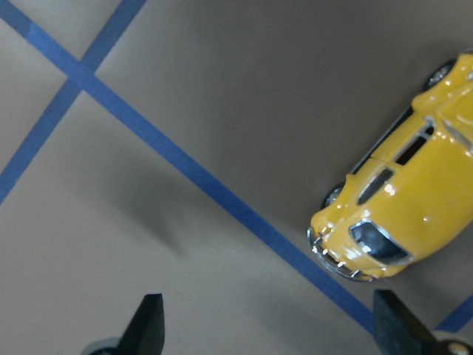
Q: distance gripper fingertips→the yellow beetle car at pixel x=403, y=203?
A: 0.075m, roughly.
